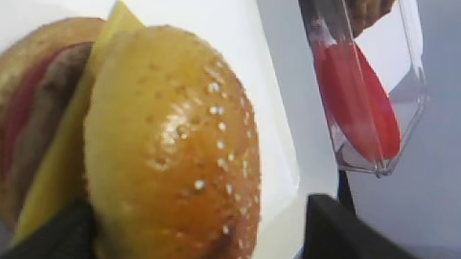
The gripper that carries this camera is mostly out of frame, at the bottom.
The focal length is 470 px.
Aligning the claw with the bun @ [172, 146] in the gripper frame takes 7 millimeters left and 29 millimeters up.
The estimated depth of the bun @ [172, 146] from the camera is 107 millimeters.
